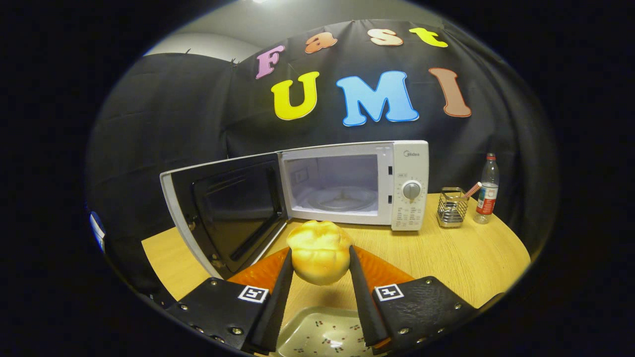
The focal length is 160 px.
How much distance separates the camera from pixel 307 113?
0.741 m

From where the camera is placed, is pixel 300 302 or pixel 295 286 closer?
pixel 300 302

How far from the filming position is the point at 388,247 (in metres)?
0.312

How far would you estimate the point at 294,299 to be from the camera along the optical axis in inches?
7.69

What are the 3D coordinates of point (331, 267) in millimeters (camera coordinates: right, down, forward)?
(8, 76, 114)

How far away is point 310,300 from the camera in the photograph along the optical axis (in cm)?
19.6

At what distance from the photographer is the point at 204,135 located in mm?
818

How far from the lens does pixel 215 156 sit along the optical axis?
0.924 metres

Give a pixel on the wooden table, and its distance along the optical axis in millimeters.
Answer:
(447,258), 222 millimeters

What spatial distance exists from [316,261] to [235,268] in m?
0.182

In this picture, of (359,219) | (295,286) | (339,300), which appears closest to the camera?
(339,300)

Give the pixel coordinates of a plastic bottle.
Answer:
(487, 191)

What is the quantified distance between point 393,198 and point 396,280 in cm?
30.2

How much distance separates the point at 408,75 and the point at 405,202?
0.638 metres

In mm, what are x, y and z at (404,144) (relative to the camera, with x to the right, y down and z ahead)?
(169, -97, 294)

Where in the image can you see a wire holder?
[451, 207]

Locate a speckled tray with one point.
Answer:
(317, 337)

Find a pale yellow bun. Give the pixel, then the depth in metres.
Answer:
[319,258], 0.119 metres

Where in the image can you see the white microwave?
[347,184]

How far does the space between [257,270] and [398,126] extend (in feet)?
2.282

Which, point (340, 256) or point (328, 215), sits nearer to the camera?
point (340, 256)

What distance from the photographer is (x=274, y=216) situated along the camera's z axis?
38.4 centimetres

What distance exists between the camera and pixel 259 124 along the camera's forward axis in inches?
34.01
